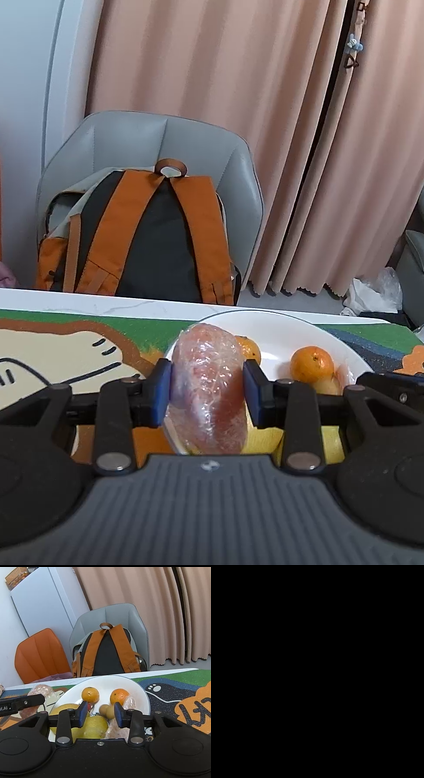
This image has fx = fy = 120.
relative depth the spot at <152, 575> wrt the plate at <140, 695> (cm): 67.6
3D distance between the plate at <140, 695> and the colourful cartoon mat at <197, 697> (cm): 13.4
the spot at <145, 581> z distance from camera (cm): 95.6
